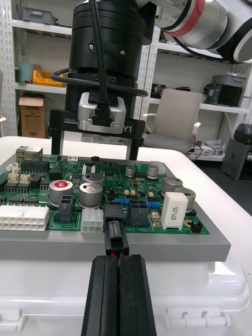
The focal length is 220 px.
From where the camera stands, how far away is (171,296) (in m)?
0.153

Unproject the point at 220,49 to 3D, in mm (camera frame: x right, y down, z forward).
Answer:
(156, -196, 350)

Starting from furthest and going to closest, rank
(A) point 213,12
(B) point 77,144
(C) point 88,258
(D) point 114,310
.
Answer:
(B) point 77,144, (A) point 213,12, (C) point 88,258, (D) point 114,310

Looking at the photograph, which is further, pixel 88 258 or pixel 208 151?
pixel 208 151

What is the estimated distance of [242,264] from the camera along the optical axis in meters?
0.338

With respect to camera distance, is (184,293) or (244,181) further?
(244,181)

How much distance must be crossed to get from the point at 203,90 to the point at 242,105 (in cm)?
53.9

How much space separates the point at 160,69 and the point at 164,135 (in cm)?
111.6

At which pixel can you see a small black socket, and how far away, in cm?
(113, 212), 14.7 cm

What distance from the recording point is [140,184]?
0.221m

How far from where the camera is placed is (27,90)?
220.4 cm

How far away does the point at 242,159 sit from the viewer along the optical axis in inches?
102.18

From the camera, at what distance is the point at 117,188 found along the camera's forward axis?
207mm

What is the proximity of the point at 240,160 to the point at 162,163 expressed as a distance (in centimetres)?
268.5

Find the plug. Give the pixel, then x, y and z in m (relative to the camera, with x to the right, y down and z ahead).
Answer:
(115, 241), at (-0.006, 0.041, 0.119)

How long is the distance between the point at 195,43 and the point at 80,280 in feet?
1.181

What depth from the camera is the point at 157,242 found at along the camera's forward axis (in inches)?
5.44

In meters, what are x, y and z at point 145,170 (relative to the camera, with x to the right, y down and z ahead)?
(0.023, 0.003, 0.257)

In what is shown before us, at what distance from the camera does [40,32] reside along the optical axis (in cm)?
211.2
